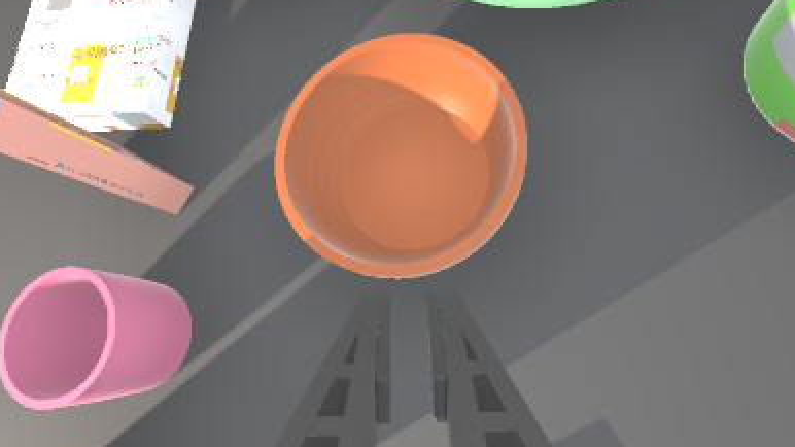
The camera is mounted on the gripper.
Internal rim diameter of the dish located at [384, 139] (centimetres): 8.5
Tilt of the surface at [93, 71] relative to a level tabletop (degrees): 0
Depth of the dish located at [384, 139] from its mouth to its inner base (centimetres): 3.1
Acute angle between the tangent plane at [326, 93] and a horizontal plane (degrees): 83
